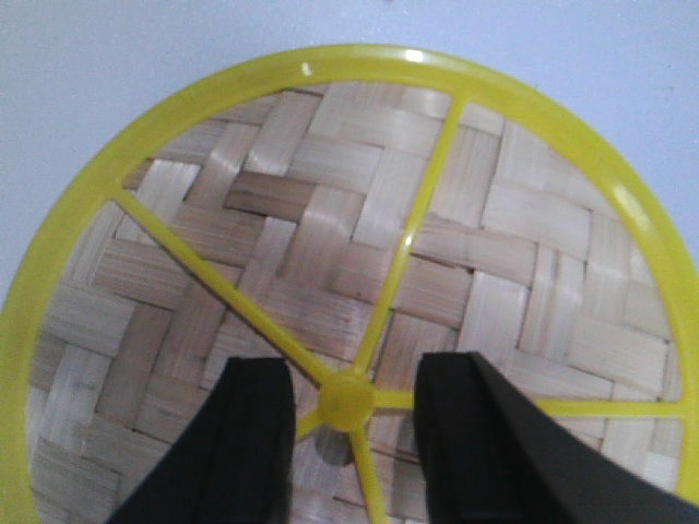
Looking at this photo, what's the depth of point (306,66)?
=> 16.4 cm
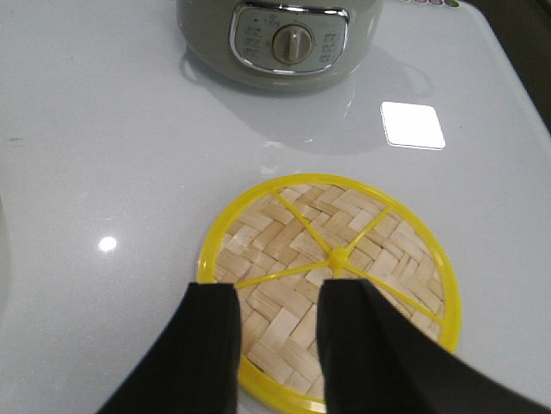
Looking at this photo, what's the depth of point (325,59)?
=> 45.1 cm
